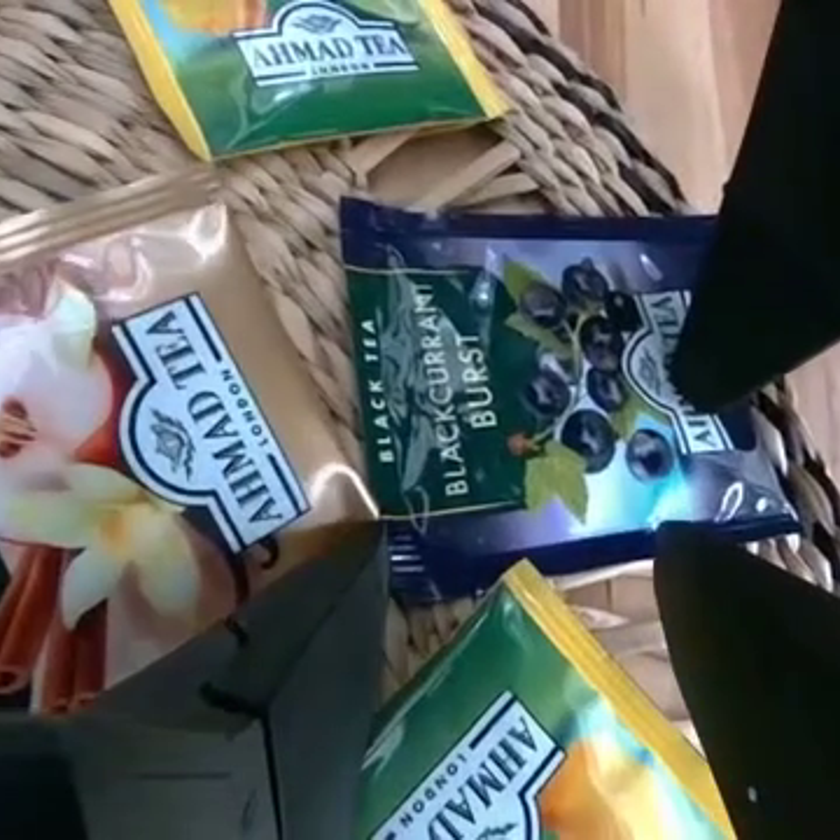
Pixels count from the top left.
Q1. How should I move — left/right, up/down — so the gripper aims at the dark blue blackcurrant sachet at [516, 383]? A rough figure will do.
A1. 0 cm to the left; 2 cm up

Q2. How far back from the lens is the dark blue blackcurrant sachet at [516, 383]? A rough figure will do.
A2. 12 cm

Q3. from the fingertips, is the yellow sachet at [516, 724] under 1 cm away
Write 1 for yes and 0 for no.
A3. 0

